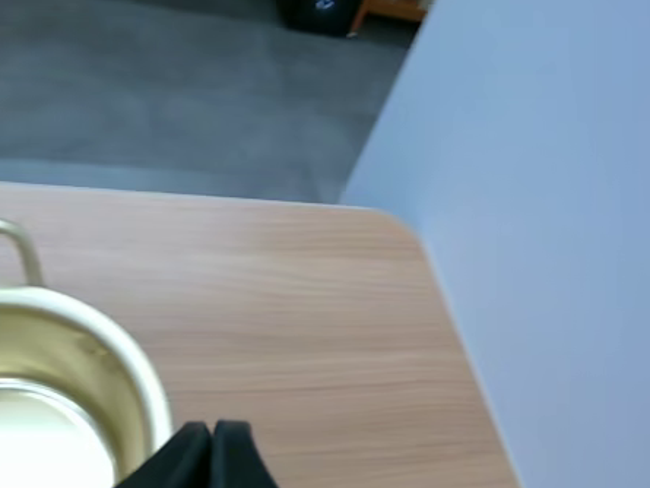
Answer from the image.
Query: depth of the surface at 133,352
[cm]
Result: 27 cm
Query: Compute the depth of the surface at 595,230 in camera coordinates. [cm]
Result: 34 cm
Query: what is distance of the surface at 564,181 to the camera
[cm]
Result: 36 cm
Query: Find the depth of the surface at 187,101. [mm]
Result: 1629 mm
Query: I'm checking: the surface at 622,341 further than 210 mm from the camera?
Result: yes
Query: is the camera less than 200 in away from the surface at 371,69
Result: yes
